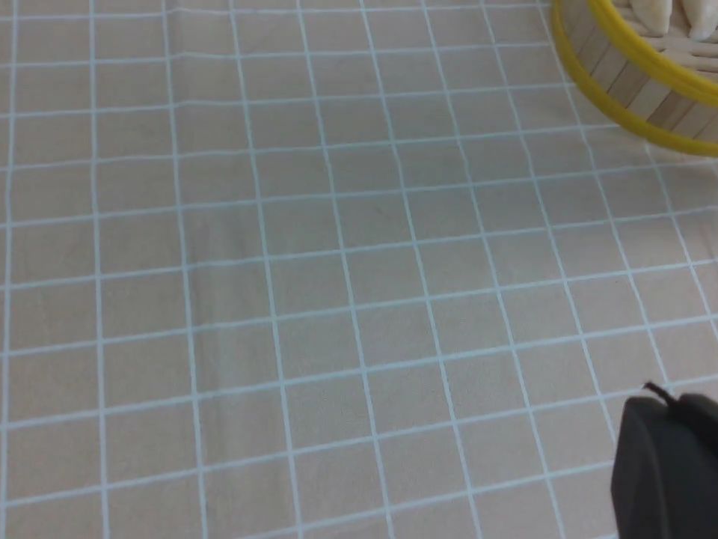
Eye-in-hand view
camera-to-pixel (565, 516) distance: 15 inches
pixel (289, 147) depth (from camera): 18 inches
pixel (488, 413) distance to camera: 16 inches
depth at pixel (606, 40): 19 inches
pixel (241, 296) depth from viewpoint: 17 inches
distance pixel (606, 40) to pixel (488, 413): 11 inches
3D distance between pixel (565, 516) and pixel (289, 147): 12 inches
